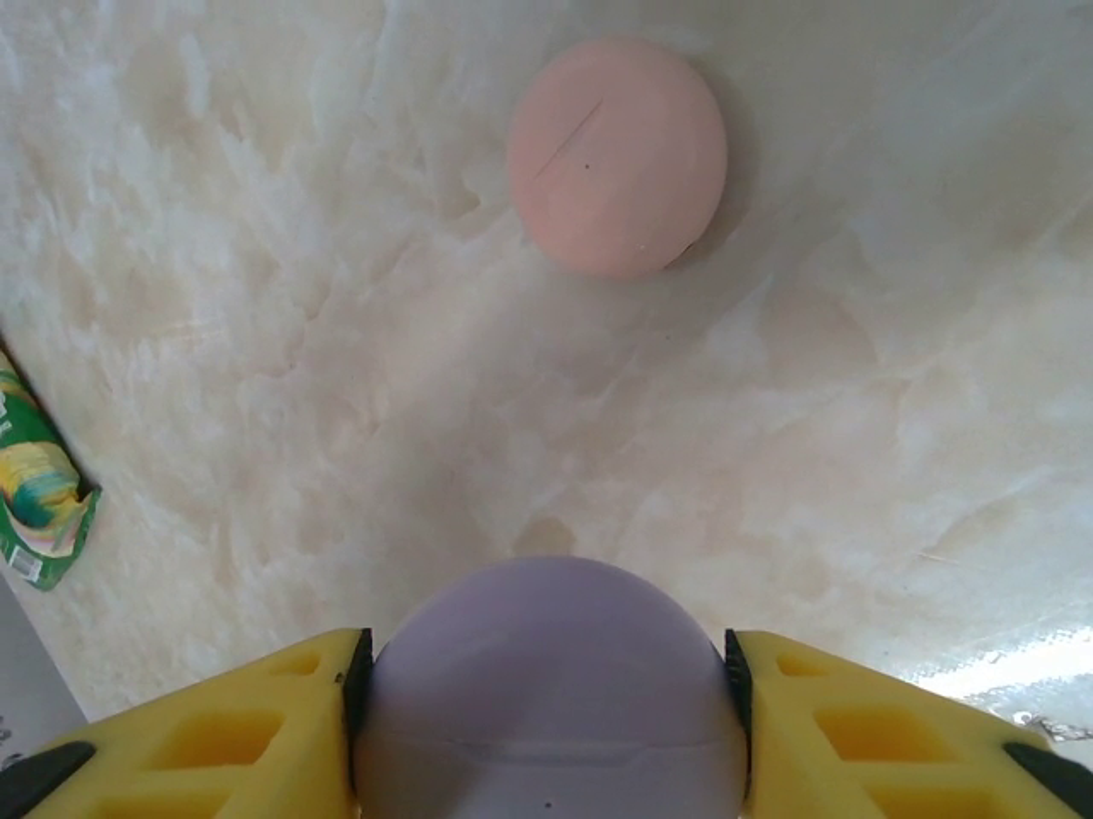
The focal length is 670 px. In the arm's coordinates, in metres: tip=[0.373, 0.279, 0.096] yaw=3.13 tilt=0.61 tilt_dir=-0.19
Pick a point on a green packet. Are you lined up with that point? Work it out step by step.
Green packet: pixel (46, 516)
Where the gripper would land if it went straight down: (551, 670)
Error right in the picture ~ -0.378 m
Error up in the picture ~ -0.115 m (measured parallel to the ground, though from here the point appears above the landing spot)
Picture right, in the arm's axes = (cos(yaw), sin(yaw)) = (cos(3.13), sin(3.13)) = (-1.000, 0.012)
Picture up, in the arm's axes = (-sin(yaw), cos(yaw)) = (-0.012, -1.000)
Move = error right * picture right + error up * picture up = -0.378 * (-1.000, 0.012) + (-0.115) * (-0.012, -1.000) = (0.379, 0.110) m
New position = tip + move = (0.373, 0.279) + (0.379, 0.110) = (0.752, 0.389) m
Length of the move = sqrt(0.379**2 + 0.110**2) = 0.395 m
Lined up (within 0.02 m)? 0.395 >= 0.02, so no
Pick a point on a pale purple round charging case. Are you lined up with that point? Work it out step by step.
Pale purple round charging case: pixel (552, 690)
Where the gripper would land if it went straight down: (551, 670)
Error right in the picture ~ 0.008 m
Error up in the picture ~ 0.011 m (measured parallel to the ground, though from here the point appears below the landing spot)
Picture right, in the arm's axes = (cos(yaw), sin(yaw)) = (cos(3.13), sin(3.13)) = (-1.000, 0.012)
Picture up, in the arm's axes = (-sin(yaw), cos(yaw)) = (-0.012, -1.000)
Move = error right * picture right + error up * picture up = 0.008 * (-1.000, 0.012) + 0.011 * (-0.012, -1.000) = (-0.008, -0.011) m
New position = tip + move = (0.373, 0.279) + (-0.008, -0.011) = (0.365, 0.268) m
Length of the move = sqrt((-0.008)**2 + (-0.011)**2) = 0.014 m
Lined up (within 0.02 m)? 0.014 < 0.02, so yes
